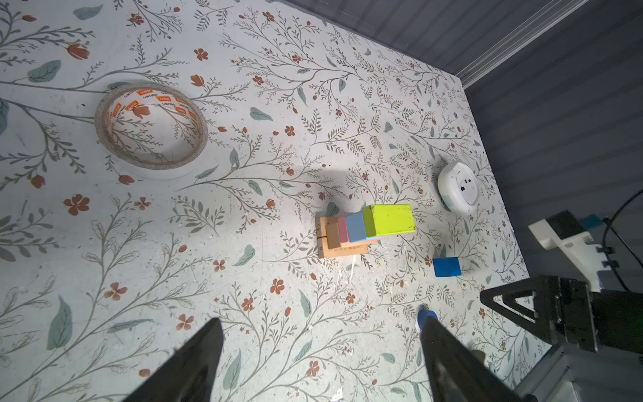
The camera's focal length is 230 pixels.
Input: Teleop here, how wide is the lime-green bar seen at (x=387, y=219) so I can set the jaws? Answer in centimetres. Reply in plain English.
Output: The width of the lime-green bar seen at (x=387, y=219) is 3 cm.
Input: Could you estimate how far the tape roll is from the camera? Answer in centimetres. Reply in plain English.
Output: The tape roll appears at a camera distance of 24 cm.
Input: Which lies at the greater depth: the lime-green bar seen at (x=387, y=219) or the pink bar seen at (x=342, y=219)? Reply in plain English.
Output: Ranking the lime-green bar seen at (x=387, y=219) and the pink bar seen at (x=342, y=219) by depth, the farther comes out as the pink bar.
